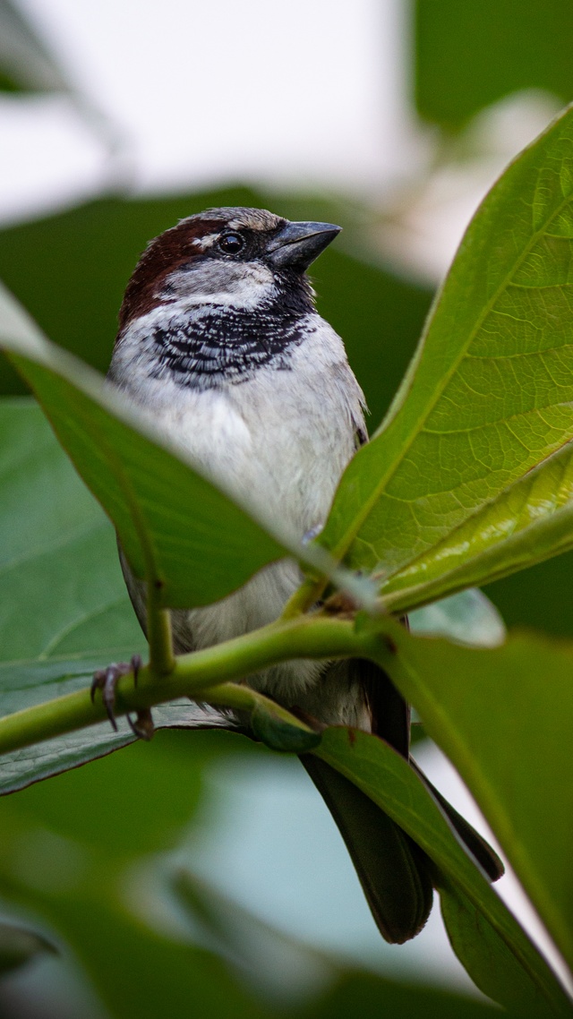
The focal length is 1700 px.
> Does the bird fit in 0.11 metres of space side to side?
yes
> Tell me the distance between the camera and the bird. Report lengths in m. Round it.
0.30 metres
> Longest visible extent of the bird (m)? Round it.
0.14 metres
